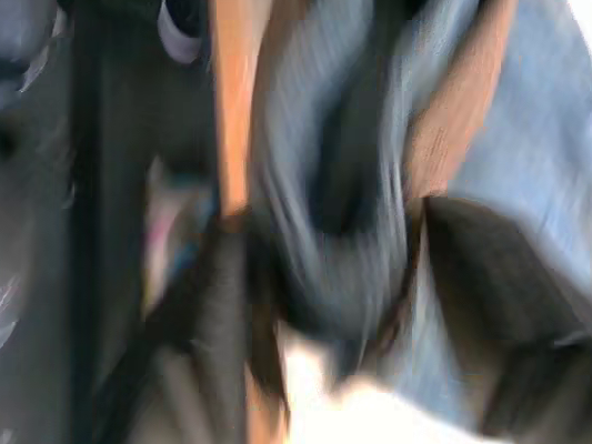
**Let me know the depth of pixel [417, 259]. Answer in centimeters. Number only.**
8.5

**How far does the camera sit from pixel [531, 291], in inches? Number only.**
2.5

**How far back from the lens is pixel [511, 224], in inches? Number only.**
3.0

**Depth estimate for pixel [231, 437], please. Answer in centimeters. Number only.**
6.7

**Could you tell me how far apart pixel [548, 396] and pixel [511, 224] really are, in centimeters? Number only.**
2.8

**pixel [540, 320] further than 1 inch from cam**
yes

